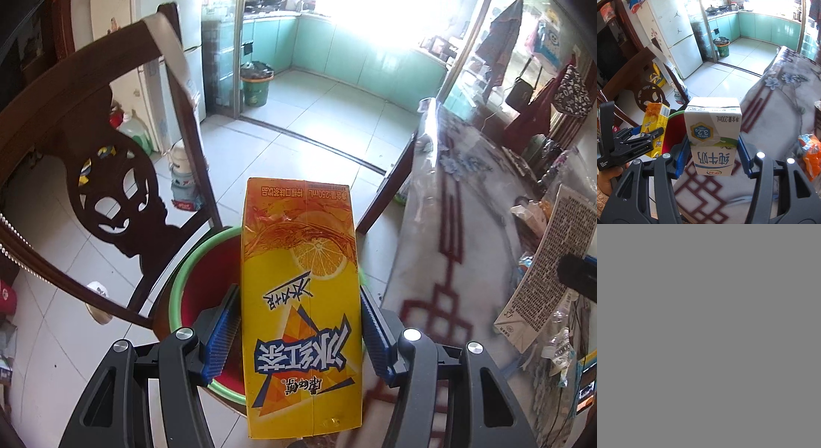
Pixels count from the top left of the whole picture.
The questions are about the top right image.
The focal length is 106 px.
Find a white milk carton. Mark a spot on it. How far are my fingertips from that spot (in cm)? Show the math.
Where the fingertips would meet: pixel (714, 137), depth ≈ 12.9 cm
White milk carton: pixel (713, 138), depth ≈ 9.7 cm
Forward = object depth - fingertip depth = 9.7 - 12.9 = -3.2 cm
Right of the fingertips ≈ -0.2 cm
Down from the fingertips ≈ -0.8 cm
Straight-line distance = √(forward² + right² + down²) = √((-3.2)² + (-0.2)² + (-0.8)²) = 3.3 cm
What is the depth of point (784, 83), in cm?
31.9
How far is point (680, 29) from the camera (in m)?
1.101
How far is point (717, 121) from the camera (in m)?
0.090
